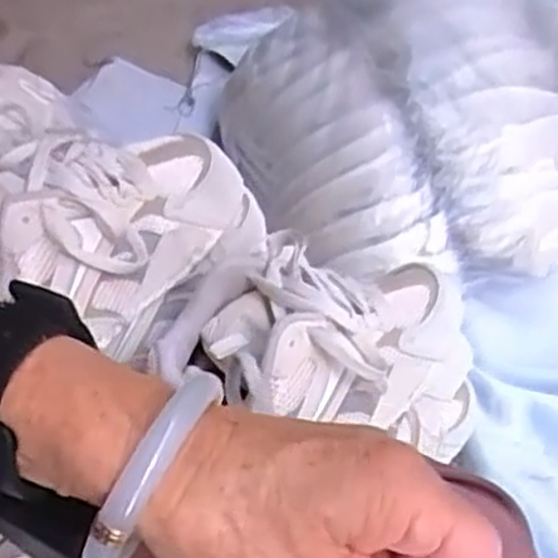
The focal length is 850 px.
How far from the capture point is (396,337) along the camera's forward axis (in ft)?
1.756

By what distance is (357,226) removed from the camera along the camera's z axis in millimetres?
773

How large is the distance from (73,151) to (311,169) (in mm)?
310

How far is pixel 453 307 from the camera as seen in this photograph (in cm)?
56.7

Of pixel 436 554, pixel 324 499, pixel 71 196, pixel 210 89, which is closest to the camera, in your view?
pixel 324 499

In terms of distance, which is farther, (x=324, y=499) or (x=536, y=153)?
(x=536, y=153)

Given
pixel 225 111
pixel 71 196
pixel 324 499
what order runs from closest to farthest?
pixel 324 499 → pixel 71 196 → pixel 225 111

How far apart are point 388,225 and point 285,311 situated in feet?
1.009

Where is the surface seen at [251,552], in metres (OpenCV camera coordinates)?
(-0.007, 0.073, 0.222)

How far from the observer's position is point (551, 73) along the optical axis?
83.7 cm

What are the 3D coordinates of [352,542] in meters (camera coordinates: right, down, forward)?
(0.021, 0.074, 0.233)

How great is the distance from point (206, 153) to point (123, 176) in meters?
0.067

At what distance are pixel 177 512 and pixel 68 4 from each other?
1.135 meters

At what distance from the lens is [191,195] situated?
1.853 ft

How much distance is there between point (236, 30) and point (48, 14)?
325 millimetres

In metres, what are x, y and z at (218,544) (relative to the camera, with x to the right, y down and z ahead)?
(-0.016, 0.070, 0.219)

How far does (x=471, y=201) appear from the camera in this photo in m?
0.768

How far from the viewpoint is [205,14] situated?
3.702 feet

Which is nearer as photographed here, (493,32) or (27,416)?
(27,416)

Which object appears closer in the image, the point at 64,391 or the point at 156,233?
the point at 64,391

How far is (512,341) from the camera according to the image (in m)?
0.842

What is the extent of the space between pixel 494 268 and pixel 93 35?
70.0 cm

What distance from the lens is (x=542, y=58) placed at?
32.25 inches
